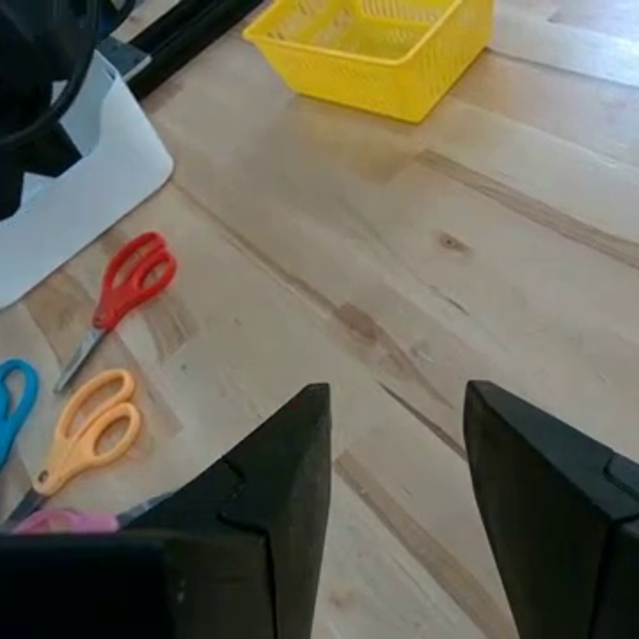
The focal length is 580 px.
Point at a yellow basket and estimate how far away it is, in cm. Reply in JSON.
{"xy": [362, 59], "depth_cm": 35.0}
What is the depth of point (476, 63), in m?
0.395
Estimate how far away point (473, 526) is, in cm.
23.3
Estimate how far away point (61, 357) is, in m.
0.376
